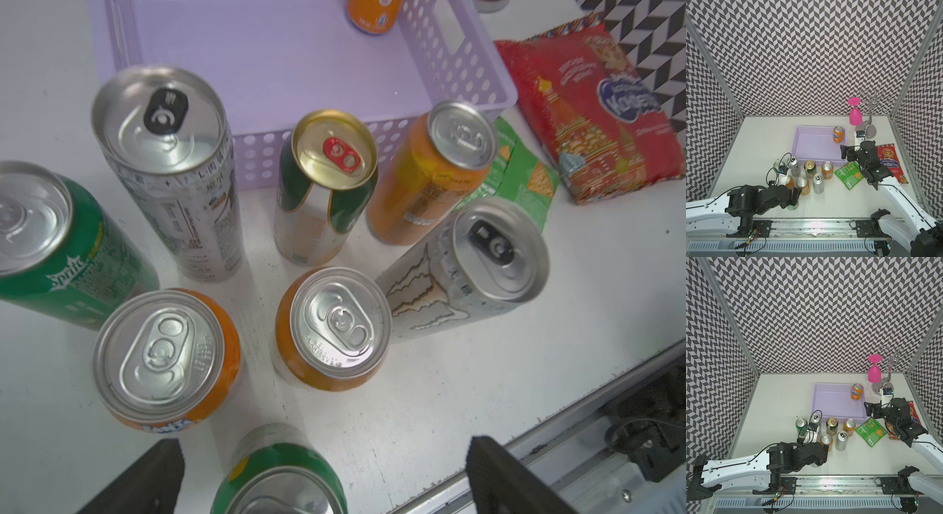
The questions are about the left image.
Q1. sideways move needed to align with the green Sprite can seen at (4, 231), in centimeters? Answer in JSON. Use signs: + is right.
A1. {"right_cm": -13.5}

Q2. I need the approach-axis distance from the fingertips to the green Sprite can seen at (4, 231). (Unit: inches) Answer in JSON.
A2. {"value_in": 2.6}

